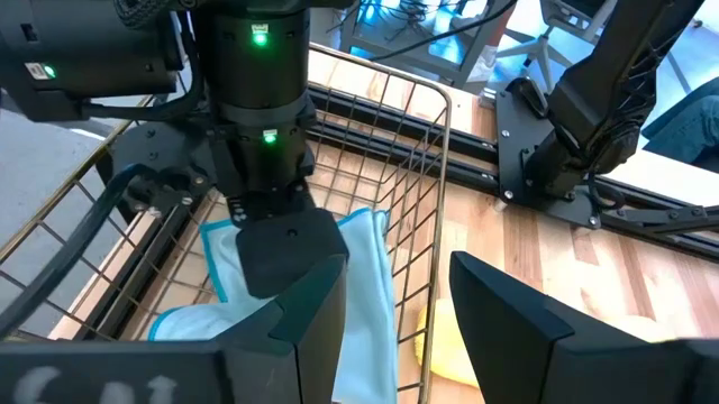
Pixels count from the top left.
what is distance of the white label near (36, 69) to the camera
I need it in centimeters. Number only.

14

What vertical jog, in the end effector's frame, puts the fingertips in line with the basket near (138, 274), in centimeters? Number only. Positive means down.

9

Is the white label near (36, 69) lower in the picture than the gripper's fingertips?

no

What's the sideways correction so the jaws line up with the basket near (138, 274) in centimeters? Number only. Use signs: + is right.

-19

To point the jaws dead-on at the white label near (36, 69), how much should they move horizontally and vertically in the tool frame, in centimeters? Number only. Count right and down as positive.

-14, -6

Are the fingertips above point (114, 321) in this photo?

yes

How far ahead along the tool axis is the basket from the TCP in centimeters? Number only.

15

